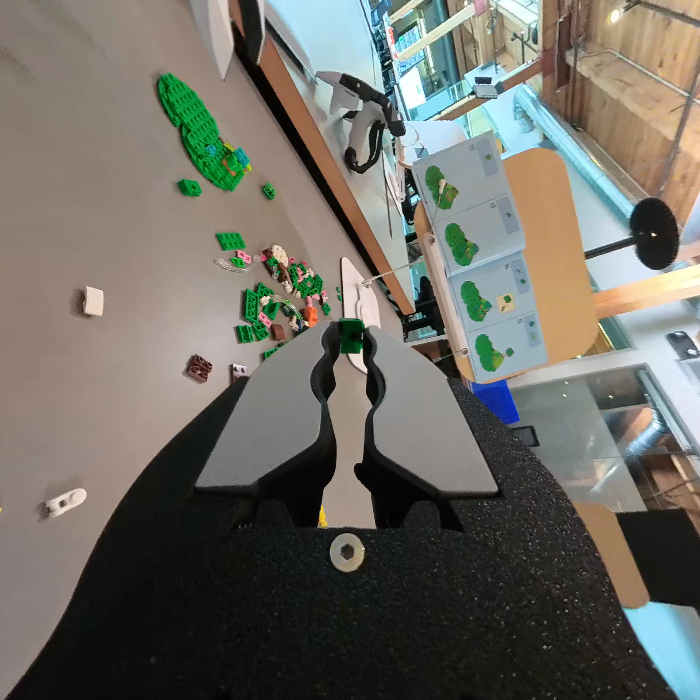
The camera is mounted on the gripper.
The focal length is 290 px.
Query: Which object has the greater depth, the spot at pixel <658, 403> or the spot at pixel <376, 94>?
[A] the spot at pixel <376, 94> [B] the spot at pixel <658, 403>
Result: [B]
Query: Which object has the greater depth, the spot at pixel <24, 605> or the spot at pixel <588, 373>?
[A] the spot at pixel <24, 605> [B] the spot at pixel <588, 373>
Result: [B]
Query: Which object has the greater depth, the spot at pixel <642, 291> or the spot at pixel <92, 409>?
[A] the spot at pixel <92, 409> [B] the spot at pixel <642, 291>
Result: [B]
